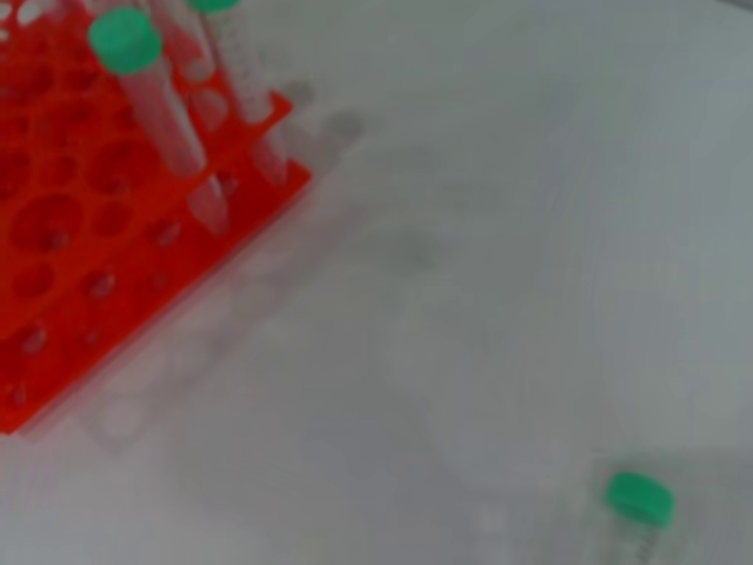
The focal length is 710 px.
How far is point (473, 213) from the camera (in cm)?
34.5
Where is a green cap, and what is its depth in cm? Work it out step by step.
Pixel: (124, 40)
Edges: (97, 58), (151, 24)
Apparent size = √((151 - 97)² + (58 - 24)²) = 64 px
Physical size ≈ 2.3 cm
Depth = focal length × physical size / apparent size = 710 × 2.3 / 64 = 25.5 cm
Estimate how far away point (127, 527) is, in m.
0.278
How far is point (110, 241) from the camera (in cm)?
28.5
